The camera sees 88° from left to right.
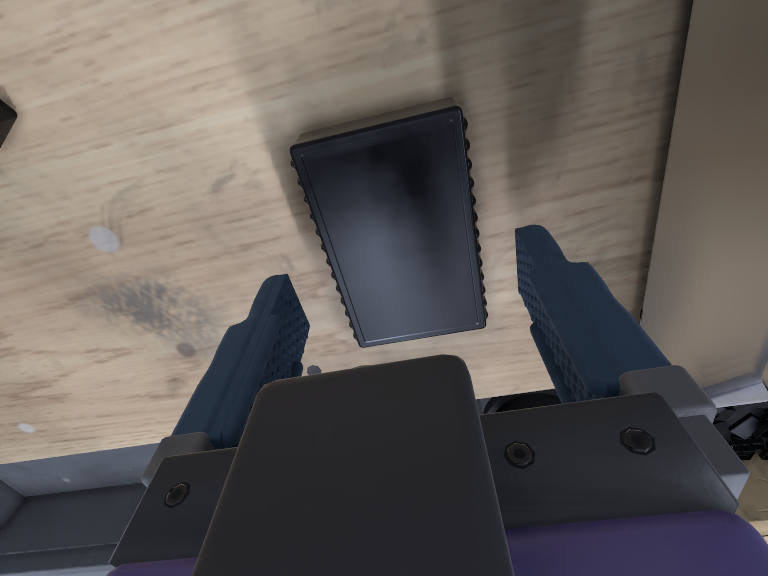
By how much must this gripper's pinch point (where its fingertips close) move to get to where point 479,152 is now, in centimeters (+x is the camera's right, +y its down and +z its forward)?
(3.4, -5.6, 1.4)

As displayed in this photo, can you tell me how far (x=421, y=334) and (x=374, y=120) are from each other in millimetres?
104

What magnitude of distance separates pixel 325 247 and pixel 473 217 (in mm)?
65

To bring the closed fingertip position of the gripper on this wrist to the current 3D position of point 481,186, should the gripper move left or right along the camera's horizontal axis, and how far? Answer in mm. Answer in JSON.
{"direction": "right", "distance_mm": 37}

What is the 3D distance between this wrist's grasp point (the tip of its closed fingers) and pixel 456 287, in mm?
39

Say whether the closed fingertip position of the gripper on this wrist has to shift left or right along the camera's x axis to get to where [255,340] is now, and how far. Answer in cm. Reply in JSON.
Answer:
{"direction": "left", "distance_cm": 4.8}

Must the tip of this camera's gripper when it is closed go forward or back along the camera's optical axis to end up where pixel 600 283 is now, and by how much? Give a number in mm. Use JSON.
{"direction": "back", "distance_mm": 50}

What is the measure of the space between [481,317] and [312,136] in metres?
0.114

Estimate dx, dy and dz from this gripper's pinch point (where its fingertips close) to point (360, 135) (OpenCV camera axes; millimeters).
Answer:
(-17, -54, -9)

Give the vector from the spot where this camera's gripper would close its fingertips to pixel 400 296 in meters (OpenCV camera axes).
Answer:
(0.000, 0.007, 0.032)

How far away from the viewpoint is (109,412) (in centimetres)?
27.6

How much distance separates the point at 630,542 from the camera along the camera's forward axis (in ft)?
0.165

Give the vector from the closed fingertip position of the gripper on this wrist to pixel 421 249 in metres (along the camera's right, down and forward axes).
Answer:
(0.009, -0.014, 0.018)

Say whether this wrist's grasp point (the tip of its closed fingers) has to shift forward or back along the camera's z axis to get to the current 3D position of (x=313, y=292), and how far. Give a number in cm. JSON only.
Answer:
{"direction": "forward", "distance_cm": 5.7}

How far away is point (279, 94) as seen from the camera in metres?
0.161

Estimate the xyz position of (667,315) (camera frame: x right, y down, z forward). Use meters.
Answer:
(0.126, 0.012, 0.176)

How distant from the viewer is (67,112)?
0.166 m

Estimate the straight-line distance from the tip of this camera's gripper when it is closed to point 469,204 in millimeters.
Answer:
42

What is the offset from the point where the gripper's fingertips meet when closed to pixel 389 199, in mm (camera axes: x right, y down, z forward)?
(-6, -34, 5)

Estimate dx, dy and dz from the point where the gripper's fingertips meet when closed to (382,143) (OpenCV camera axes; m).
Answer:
(-0.008, -0.052, -0.007)
